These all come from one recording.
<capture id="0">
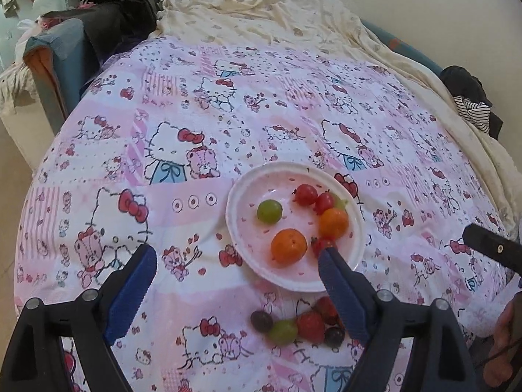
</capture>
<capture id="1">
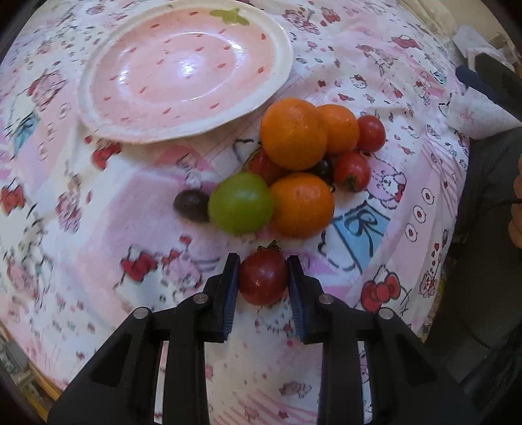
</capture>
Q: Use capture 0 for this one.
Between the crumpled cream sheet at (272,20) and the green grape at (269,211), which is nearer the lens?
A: green grape
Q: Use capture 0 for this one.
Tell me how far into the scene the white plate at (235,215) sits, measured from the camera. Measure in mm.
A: 285
